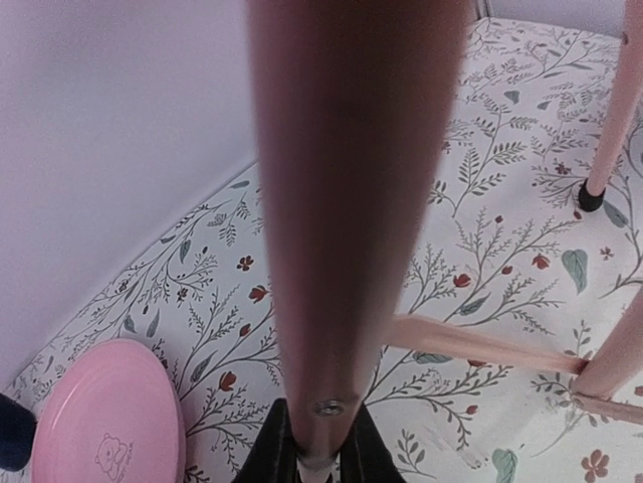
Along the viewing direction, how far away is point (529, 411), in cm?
13.9cm
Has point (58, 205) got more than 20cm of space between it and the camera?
Yes
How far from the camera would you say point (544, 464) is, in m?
0.118m
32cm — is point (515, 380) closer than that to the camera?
Yes
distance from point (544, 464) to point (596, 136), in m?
0.273m
